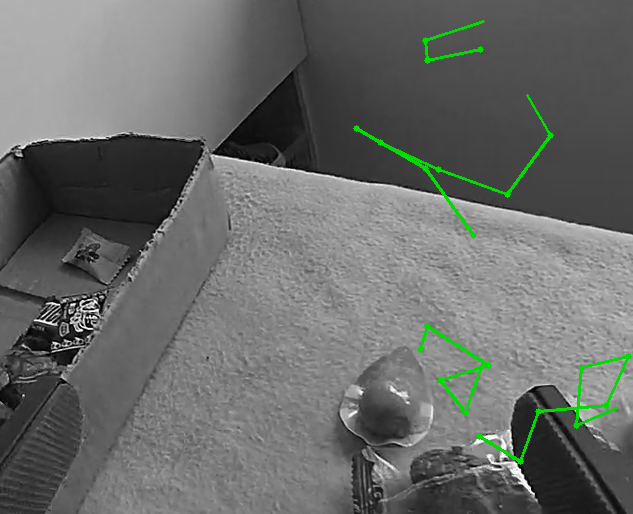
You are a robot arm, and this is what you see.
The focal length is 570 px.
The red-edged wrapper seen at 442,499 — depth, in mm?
189
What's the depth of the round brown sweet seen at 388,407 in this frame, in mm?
232
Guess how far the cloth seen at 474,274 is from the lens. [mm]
294
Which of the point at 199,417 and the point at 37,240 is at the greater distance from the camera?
point at 37,240
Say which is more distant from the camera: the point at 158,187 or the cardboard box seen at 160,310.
point at 158,187
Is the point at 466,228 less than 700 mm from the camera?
Yes
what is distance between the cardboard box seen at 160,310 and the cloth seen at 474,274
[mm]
162
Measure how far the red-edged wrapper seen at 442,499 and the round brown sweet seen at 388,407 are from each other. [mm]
52
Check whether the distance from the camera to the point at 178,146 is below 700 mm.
Yes
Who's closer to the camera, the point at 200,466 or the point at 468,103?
point at 200,466
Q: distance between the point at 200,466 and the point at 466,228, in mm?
192
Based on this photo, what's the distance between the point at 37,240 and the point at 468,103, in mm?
592
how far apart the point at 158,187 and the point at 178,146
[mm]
39
